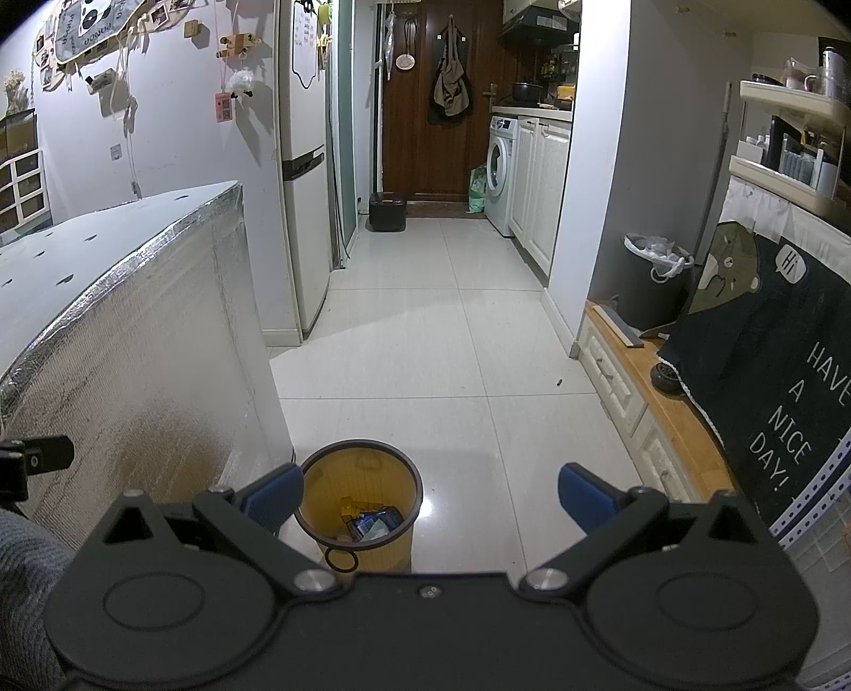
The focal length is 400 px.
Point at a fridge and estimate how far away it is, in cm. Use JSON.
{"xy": [302, 80], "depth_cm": 104.7}
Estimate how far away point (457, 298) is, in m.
1.885
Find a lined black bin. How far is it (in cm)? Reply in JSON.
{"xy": [388, 209], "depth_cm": 255.8}
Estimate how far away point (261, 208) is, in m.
1.176
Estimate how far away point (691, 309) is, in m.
0.910
